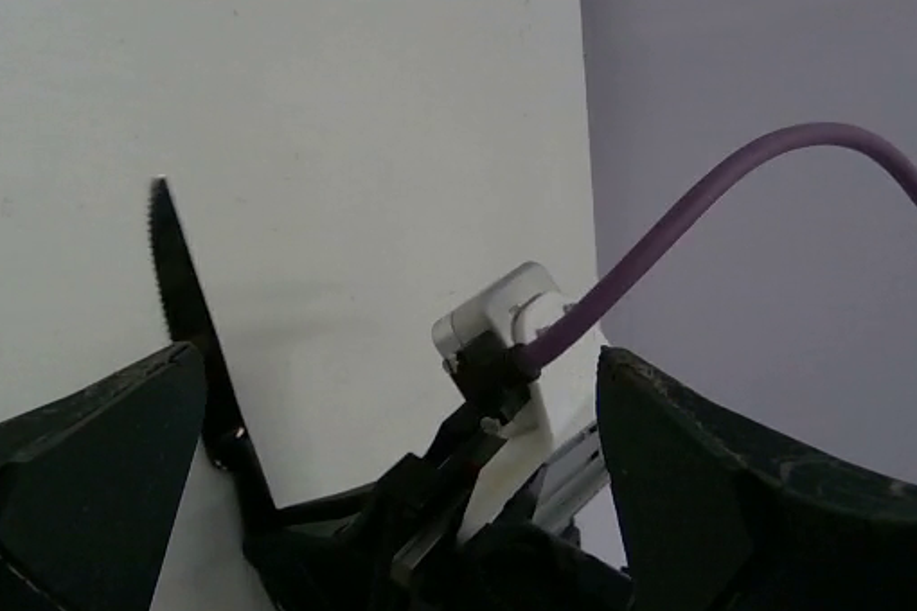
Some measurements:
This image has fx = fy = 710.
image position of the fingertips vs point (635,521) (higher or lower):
higher
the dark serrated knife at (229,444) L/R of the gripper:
left
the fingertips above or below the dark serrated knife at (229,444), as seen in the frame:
above
